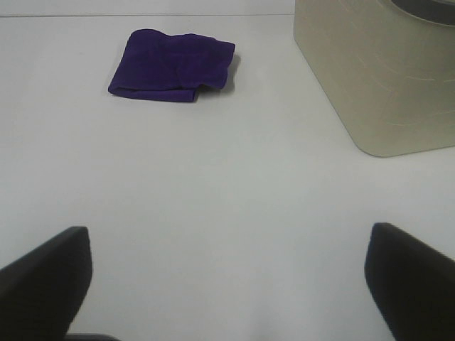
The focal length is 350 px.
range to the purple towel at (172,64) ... 54.3 cm
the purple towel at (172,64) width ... 16.7 cm
